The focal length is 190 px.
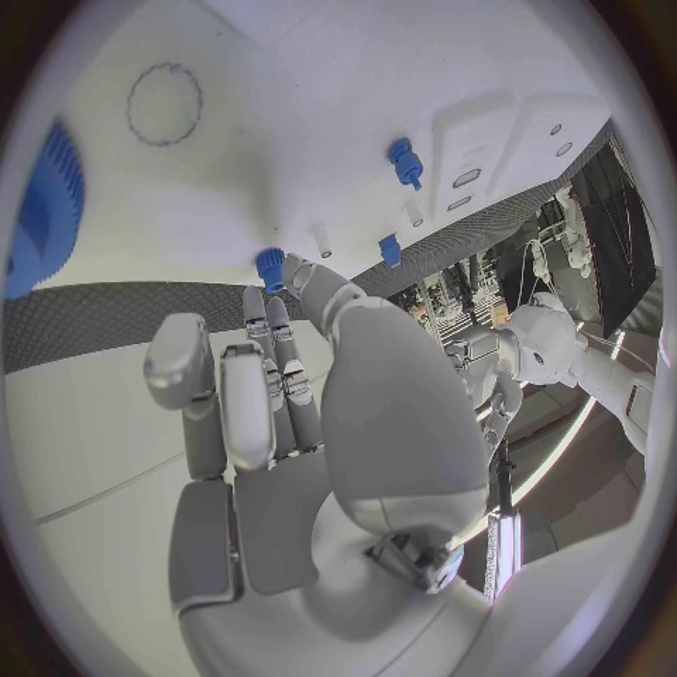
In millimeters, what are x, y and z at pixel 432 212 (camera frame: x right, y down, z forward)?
(93, -95, 148)

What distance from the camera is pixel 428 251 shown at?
0.29 metres

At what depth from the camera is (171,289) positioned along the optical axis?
118mm

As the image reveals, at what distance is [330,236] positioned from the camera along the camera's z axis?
5.57 inches

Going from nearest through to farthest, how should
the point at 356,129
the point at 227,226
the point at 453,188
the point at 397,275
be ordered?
the point at 356,129
the point at 227,226
the point at 453,188
the point at 397,275

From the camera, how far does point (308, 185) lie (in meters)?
0.09

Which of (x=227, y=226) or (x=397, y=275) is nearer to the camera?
(x=227, y=226)

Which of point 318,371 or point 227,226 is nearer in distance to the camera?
point 227,226

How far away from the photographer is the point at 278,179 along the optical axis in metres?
0.07

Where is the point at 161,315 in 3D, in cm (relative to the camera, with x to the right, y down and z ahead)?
(-16.4, -1.9, 13.9)

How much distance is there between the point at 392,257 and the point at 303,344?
110.0 cm

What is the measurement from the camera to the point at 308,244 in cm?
14.0

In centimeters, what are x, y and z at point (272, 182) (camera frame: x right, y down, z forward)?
(-2.8, -5.8, 7.5)

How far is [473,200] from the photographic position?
0.478 ft

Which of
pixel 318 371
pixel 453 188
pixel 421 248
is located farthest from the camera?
pixel 318 371

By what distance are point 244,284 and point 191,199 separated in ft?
0.34

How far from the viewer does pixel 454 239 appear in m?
0.27

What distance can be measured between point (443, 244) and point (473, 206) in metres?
0.13

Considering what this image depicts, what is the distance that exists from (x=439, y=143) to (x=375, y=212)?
0.06 metres

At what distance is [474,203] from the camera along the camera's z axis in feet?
0.50

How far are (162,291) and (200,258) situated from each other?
5.2 centimetres

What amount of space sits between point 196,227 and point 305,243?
0.260 ft

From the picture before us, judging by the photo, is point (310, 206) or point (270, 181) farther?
point (310, 206)
